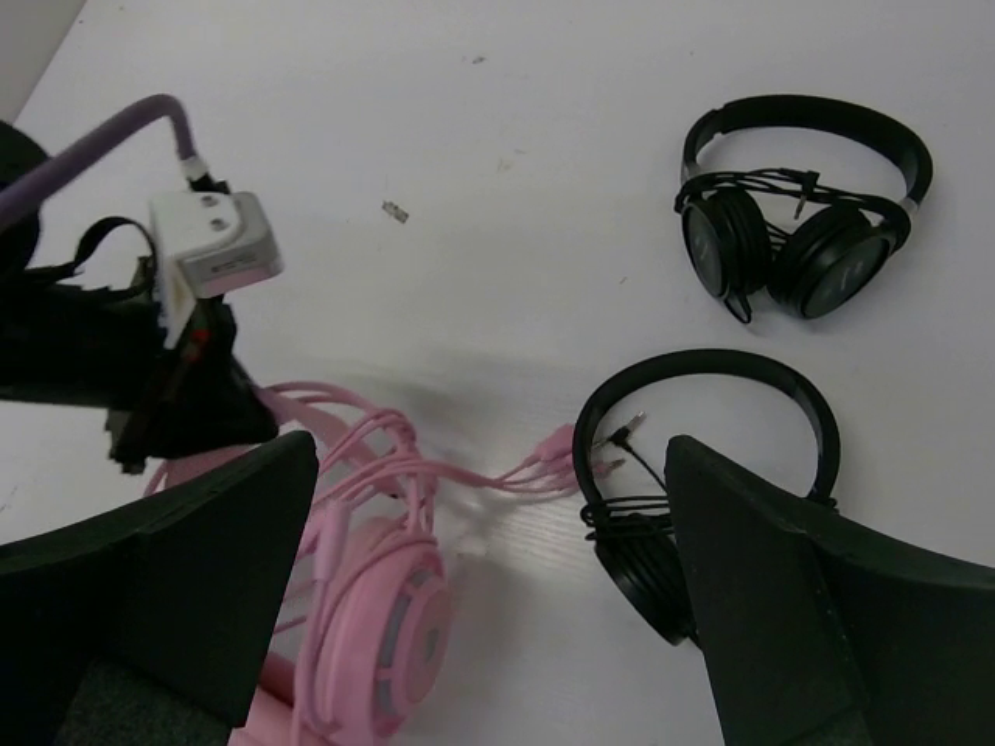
nearest to the jaws — the headphones at column 813, row 268 or the earcup at column 389, row 630?
=> The earcup
